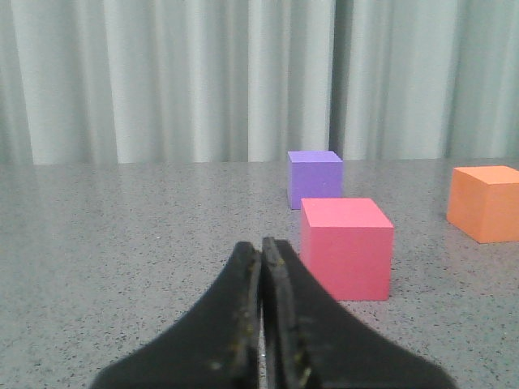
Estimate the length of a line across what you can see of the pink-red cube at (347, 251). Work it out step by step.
Real span ~ 8.1 cm
Endpoints: (347, 198), (347, 299)
Apparent span = 299 - 198 = 101 px
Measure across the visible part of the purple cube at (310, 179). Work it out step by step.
Real span ~ 6.5 cm
Endpoints: (288, 179), (341, 179)
Apparent span = 341 - 288 = 53 px
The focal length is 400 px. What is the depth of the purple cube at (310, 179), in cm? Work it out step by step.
Distance = focal length * real span / apparent span = 400 * 6.5 / 53 = 49.1 cm
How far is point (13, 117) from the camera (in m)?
0.69
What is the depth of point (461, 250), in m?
0.38
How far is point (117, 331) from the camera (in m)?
0.27
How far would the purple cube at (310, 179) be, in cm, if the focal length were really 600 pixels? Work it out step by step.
Distance = focal length * real span / apparent span = 600 * 6.5 / 53 = 73.6 cm
